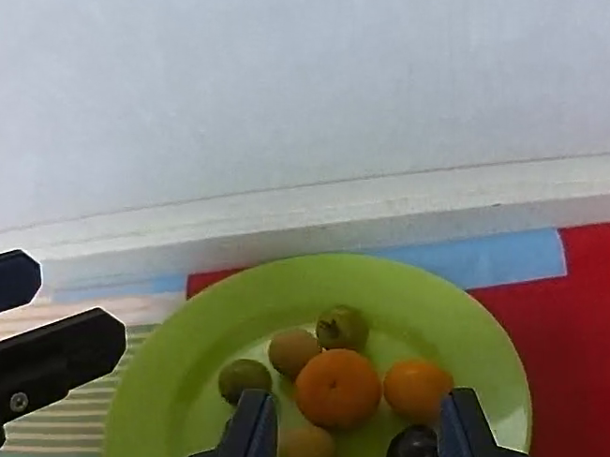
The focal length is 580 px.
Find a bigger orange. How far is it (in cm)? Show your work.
Pixel: (338, 388)
Opposite edges: (302, 413), (374, 368)
Apparent size = √((374 − 302)² + (413 − 368)²) = 85 px
True size ≈ 4.1 cm
Depth = focal length × true size / apparent size = 580 × 4.1 / 85 = 28.0 cm
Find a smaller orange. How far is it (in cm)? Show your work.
Pixel: (419, 388)
Opposite edges: (401, 417), (428, 361)
Apparent size = √((428 − 401)² + (417 − 361)²) = 62 px
True size ≈ 3.0 cm
Depth = focal length × true size / apparent size = 580 × 3.0 / 62 = 28.1 cm
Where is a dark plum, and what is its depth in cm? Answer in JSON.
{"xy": [411, 456], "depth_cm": 24.3}
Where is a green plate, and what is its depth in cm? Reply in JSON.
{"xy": [160, 449], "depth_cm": 27.6}
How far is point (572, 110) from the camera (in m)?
0.325
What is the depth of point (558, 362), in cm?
30.1
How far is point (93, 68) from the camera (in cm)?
29.1
